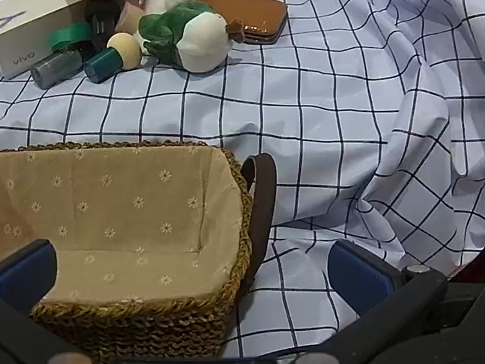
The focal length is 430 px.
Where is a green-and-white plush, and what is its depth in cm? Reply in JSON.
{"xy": [191, 34], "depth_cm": 35.7}
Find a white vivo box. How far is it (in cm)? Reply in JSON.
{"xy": [22, 34], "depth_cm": 40.4}
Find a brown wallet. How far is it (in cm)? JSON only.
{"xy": [254, 17], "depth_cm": 44.7}
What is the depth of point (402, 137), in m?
0.324
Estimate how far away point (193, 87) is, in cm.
37.2
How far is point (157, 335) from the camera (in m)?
0.195
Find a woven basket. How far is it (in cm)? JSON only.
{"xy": [129, 325], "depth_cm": 19.1}
